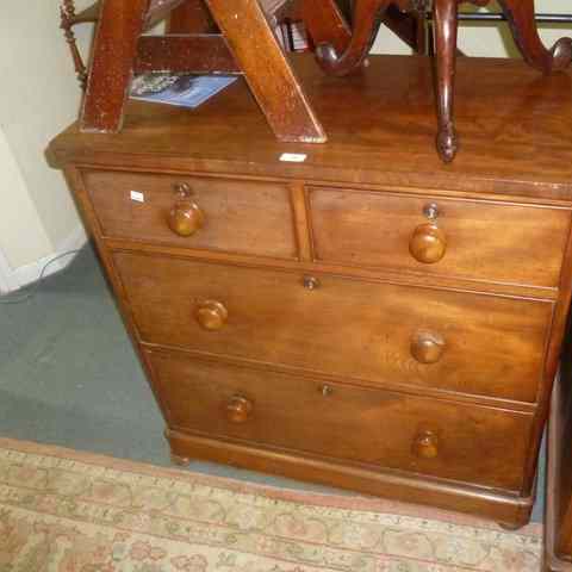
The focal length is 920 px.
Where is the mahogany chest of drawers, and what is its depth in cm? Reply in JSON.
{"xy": [354, 275], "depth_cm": 182.0}
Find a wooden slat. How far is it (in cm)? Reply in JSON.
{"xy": [185, 55], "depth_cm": 181.0}
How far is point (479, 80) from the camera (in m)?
1.90
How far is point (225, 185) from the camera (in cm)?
176.7
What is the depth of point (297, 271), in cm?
185.4
